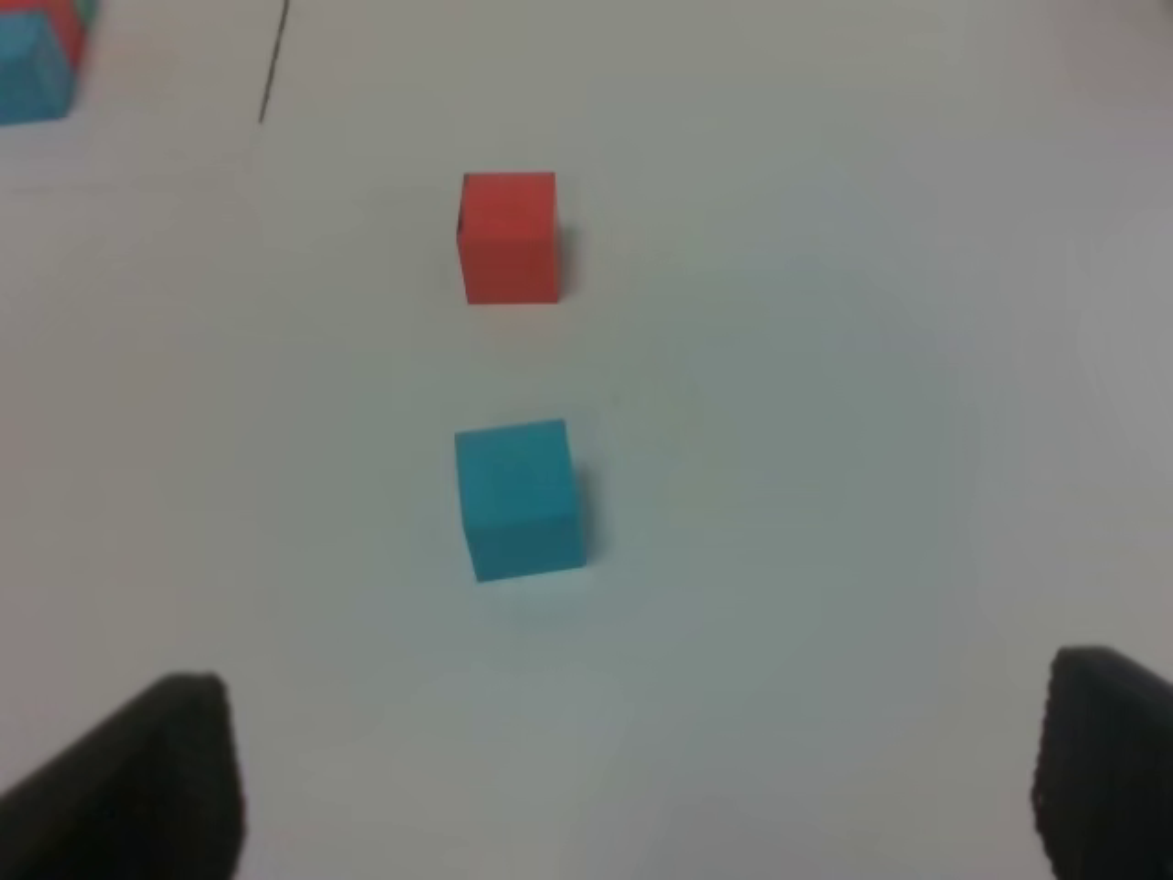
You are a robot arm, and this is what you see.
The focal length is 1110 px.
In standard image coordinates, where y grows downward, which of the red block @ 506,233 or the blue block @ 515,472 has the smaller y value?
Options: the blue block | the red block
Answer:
the red block
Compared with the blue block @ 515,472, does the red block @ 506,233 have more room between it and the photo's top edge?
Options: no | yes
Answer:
no
